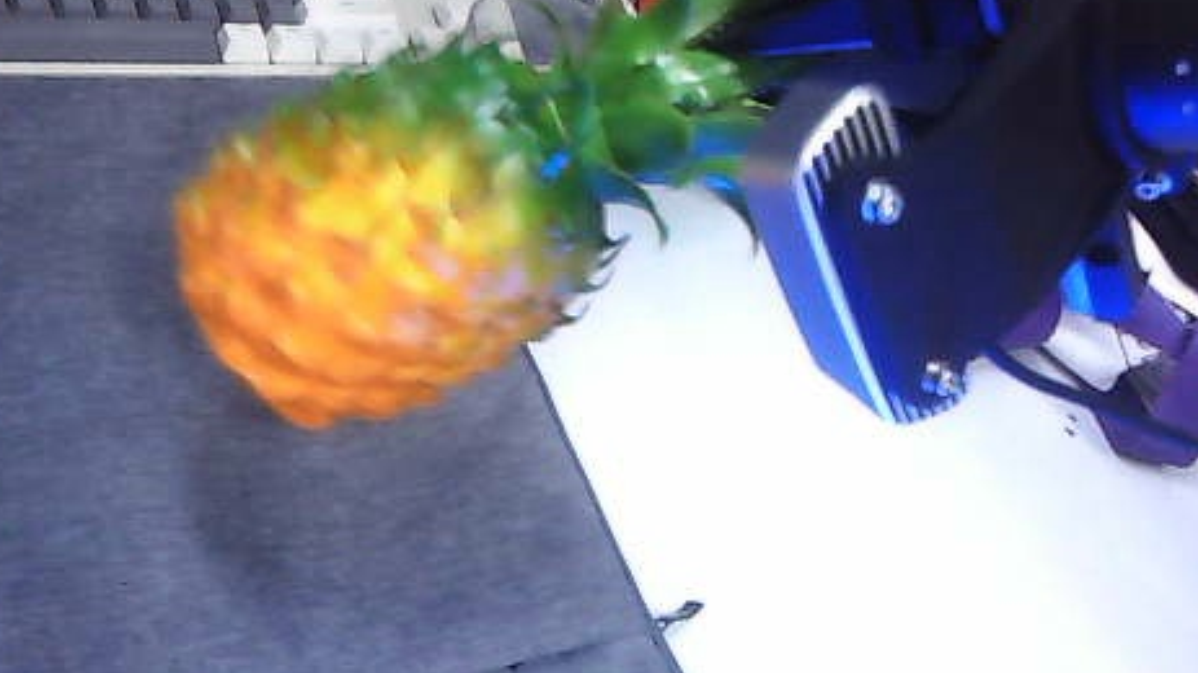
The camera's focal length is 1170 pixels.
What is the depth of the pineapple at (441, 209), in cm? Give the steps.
Real size ≈ 16.4 cm
Edges: (204, 334), (729, 59)
Size in the image = √((729 - 204)² + (334 - 59)²) = 593 px
Distance = focal length · real size / size in the image = 1170 · 16.4 / 593 = 32.4 cm
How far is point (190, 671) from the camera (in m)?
0.369
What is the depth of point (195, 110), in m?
0.526
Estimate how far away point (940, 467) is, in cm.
55.6
